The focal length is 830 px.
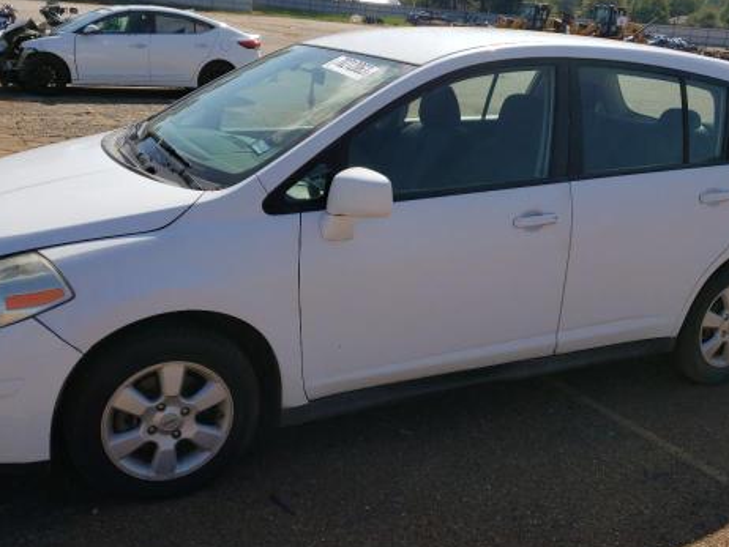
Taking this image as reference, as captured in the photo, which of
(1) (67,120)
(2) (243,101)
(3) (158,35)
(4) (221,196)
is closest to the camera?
(4) (221,196)

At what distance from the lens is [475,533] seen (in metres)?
3.03

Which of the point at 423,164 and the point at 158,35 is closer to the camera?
the point at 423,164

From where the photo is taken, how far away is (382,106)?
3.24 metres

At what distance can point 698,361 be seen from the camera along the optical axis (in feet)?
14.2

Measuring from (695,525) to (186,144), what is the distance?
2.54 m

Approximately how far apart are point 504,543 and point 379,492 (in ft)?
1.67

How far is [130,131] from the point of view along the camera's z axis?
4015 millimetres

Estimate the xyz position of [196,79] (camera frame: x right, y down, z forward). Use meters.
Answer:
(-2.96, -3.41, 14.51)

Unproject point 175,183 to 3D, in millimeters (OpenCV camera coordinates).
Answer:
(-717, -342, 3141)

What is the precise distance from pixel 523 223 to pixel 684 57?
4.68ft

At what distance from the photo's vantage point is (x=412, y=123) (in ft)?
11.0

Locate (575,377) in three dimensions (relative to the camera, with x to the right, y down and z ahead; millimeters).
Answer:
(1119, 553, 4467)

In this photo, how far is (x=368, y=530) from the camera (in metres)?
2.99

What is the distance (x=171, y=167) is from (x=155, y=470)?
46.6 inches

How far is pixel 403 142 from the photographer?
10.9 ft

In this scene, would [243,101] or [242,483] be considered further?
[243,101]

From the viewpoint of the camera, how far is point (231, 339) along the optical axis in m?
3.01

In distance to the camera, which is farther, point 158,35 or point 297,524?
point 158,35

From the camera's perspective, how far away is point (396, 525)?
3034mm

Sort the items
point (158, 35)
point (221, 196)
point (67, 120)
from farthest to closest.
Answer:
point (158, 35), point (67, 120), point (221, 196)

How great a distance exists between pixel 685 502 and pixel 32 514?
2483 mm

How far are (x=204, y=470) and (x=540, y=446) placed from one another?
150 cm
